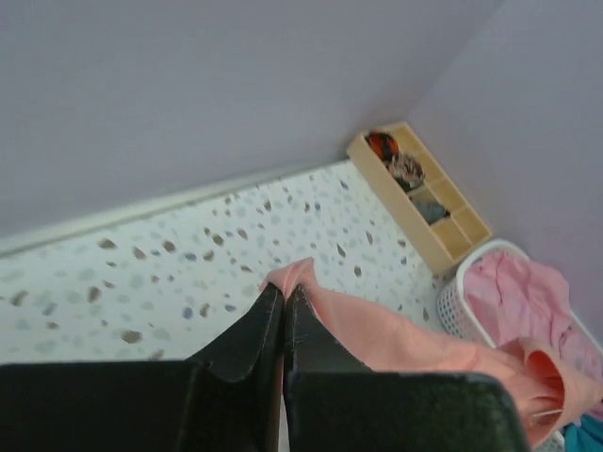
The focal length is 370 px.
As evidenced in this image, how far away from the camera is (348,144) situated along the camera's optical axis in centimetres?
76.8

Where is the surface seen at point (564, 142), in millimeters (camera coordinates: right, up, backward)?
(439, 147, -619)

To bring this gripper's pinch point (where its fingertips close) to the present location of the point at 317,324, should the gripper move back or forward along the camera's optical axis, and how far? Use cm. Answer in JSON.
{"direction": "back", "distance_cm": 5.0}

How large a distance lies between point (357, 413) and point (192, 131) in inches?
19.06

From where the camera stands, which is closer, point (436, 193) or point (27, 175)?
point (27, 175)

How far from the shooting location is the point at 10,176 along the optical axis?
1.220 ft

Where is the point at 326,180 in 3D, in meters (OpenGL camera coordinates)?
(0.036, 0.093, -0.706)

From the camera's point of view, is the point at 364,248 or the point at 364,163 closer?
the point at 364,248

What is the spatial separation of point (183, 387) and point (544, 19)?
77.1cm

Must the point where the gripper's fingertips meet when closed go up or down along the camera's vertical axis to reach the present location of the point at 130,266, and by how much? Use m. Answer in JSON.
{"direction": "down", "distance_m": 0.025}

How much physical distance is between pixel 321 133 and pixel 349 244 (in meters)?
0.207

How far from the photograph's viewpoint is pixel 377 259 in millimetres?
661

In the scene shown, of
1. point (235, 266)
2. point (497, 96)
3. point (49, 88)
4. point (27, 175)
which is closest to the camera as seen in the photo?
point (49, 88)

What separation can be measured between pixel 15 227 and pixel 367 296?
49.8cm

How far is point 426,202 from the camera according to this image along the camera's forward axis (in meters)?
0.714

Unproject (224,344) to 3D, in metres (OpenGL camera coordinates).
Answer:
(-0.019, -0.026, -0.084)

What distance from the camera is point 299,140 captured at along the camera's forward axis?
64.3cm

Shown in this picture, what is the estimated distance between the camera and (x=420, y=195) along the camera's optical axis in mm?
722

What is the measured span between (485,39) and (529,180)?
0.888 feet

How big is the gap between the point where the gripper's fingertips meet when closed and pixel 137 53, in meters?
0.302

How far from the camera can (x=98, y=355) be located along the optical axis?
417 millimetres

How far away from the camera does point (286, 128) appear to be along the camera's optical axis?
1.930 ft

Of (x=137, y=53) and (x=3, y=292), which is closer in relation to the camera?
(x=137, y=53)

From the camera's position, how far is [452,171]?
31.00 inches

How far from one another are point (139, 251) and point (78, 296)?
3.54 inches

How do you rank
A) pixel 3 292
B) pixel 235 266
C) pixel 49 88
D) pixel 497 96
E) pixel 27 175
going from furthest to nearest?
pixel 497 96, pixel 235 266, pixel 3 292, pixel 27 175, pixel 49 88

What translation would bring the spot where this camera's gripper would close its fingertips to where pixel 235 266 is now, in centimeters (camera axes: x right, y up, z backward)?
(-9.9, -3.0, -39.3)
